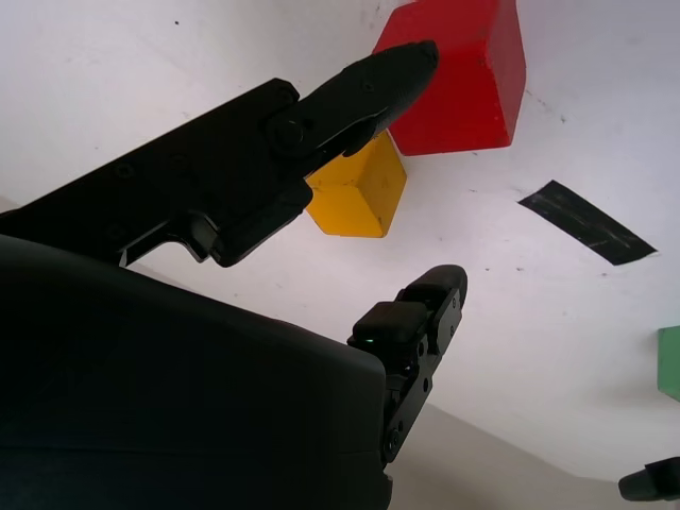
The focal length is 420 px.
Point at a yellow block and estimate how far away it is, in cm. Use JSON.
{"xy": [355, 197], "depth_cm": 22.8}
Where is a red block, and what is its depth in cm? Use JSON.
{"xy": [468, 86], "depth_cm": 14.8}
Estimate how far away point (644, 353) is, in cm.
35.7
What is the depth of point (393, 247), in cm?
35.2
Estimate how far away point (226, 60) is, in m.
0.244
